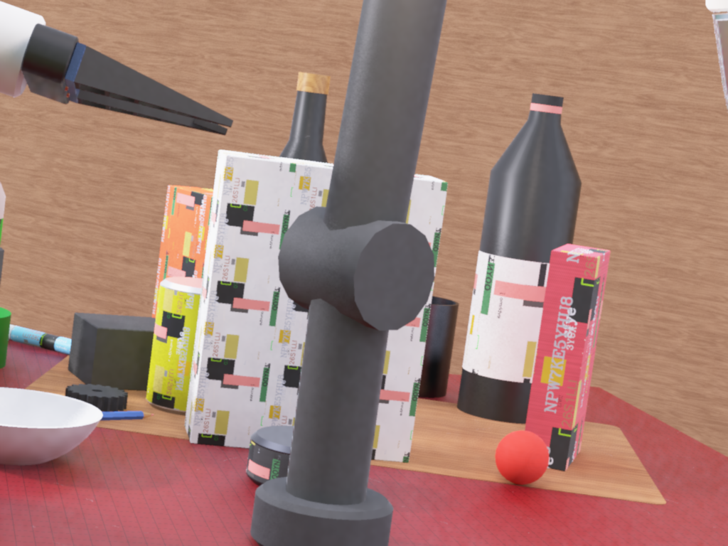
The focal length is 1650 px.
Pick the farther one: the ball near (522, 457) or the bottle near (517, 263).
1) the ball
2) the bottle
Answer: 2
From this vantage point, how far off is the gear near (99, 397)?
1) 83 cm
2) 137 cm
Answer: 2
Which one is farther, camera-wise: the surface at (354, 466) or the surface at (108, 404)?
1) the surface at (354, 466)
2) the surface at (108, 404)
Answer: 2
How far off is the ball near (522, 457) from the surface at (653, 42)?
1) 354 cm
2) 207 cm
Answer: 1
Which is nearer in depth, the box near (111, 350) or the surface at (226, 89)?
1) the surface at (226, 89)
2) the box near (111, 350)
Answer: 2
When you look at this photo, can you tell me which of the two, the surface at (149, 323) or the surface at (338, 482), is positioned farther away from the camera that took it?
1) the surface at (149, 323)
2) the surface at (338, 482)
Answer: 1
